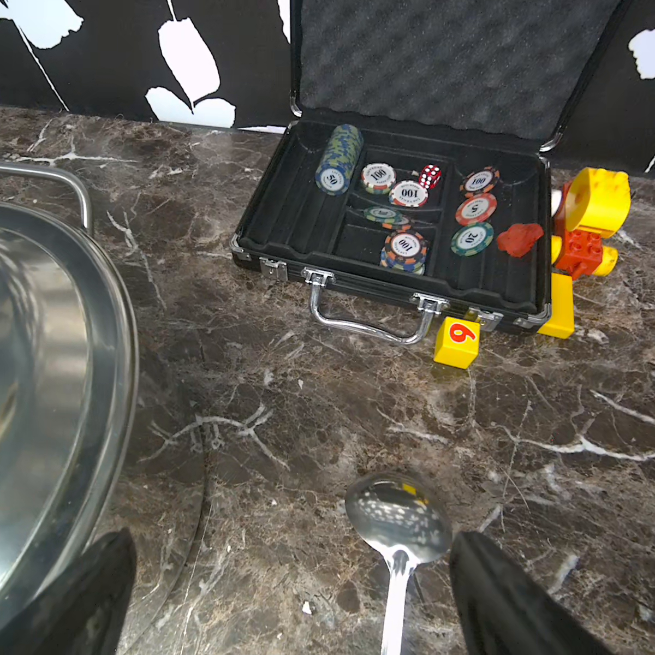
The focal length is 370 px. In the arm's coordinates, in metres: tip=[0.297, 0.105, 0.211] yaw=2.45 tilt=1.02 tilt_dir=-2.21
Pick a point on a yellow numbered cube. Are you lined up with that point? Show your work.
Yellow numbered cube: at (457, 339)
Where the gripper would land, going straight down: (312, 566)
Offset right in the picture ≈ 0.123 m
Offset up in the picture ≈ 0.148 m
Picture right, in the arm's axes = (cos(yaw), sin(yaw)) = (cos(2.45), sin(2.45)) = (-0.770, 0.638)
Picture up, in the arm's axes = (-sin(yaw), cos(yaw)) = (-0.638, -0.770)
Move = offset right * picture right + offset up * picture up = 0.123 * (-0.770, 0.638) + 0.148 * (-0.638, -0.770) = (-0.189, -0.035) m
New position = tip + move = (0.297, 0.105) + (-0.189, -0.035) = (0.108, 0.070) m
Length of the move = sqrt((-0.189)^2 + (-0.035)^2) = 0.192 m
Lined up (within 0.02 m)? 0.192 >= 0.02, so no
